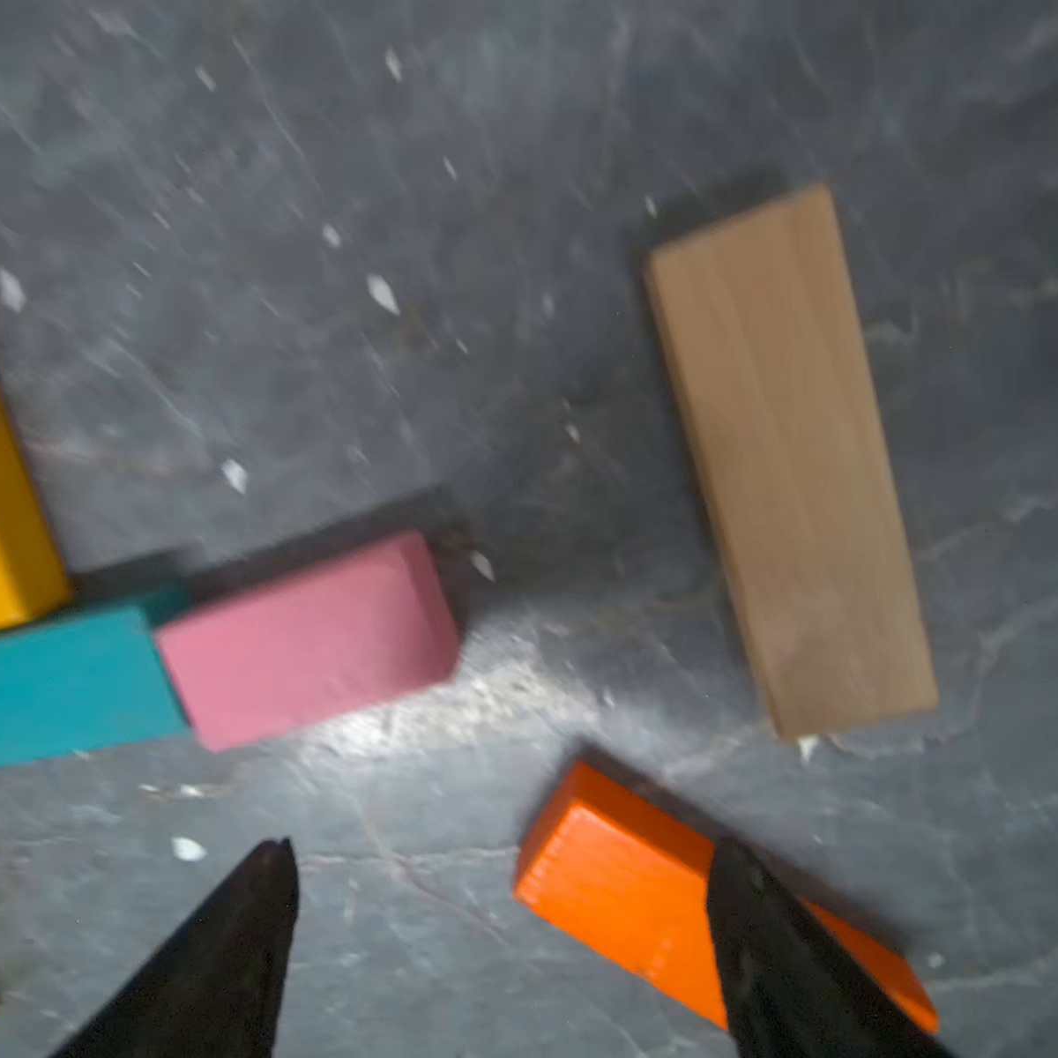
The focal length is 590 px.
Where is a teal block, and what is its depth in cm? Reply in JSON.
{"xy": [57, 688], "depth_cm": 13.6}
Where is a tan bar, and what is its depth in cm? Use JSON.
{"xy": [787, 459], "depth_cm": 10.7}
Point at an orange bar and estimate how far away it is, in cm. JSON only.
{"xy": [621, 889], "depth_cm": 13.0}
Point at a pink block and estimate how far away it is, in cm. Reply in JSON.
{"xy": [308, 642], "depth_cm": 12.5}
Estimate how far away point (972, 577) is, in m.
0.121
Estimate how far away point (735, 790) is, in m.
0.137
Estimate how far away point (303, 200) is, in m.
0.121
